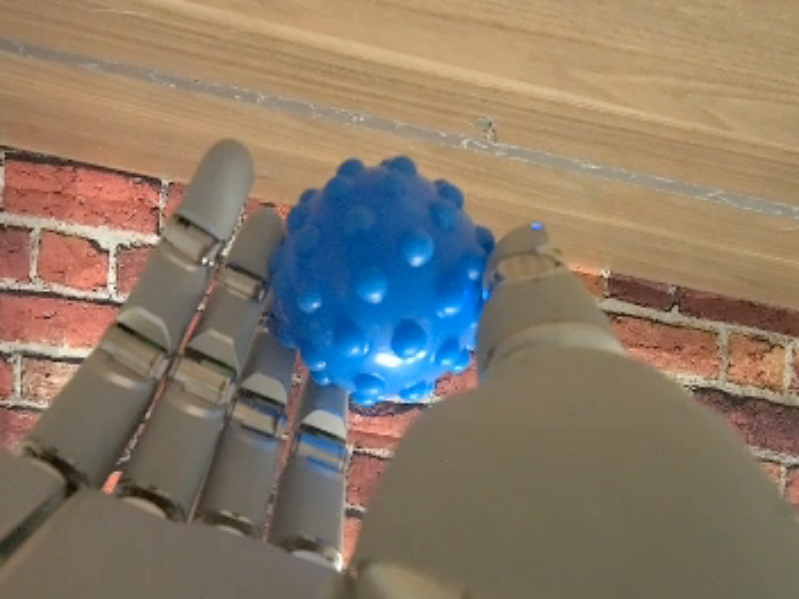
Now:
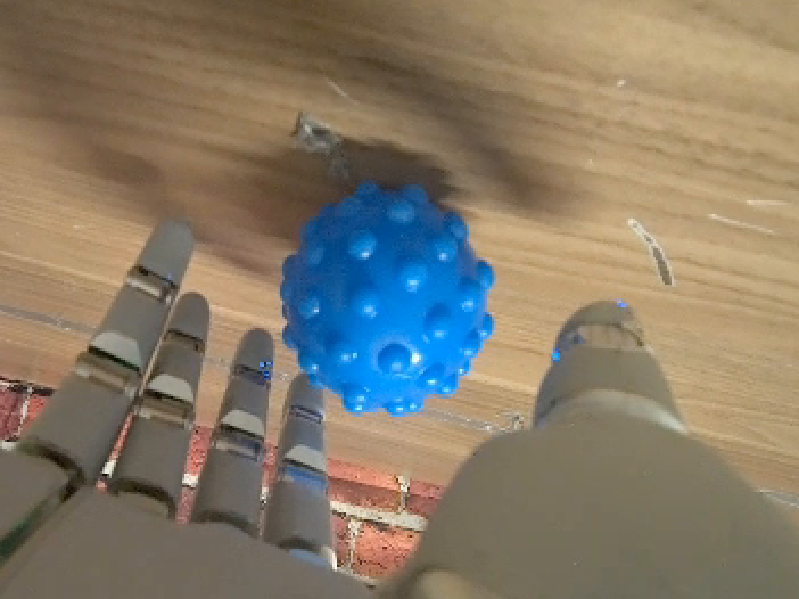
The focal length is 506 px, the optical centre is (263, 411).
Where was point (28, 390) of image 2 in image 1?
[1, 156]
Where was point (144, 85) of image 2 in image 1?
out of view
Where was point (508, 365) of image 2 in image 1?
[472, 48]
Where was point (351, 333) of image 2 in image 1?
moved
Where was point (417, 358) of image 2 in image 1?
moved
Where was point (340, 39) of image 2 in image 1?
out of view
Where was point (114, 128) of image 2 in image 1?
out of view
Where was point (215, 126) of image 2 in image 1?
out of view
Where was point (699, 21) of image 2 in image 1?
out of view
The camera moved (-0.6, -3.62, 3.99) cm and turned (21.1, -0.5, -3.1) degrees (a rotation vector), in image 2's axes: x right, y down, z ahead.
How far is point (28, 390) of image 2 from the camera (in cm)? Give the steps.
In image 1: (1, 156)
Lens distortion: small, but non-square pixels can throw off triangulation
Depth ≈ 60.4 cm
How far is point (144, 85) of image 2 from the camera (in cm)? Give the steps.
In image 1: out of view, so can't triangulate
Depth ≈ 13.4 cm
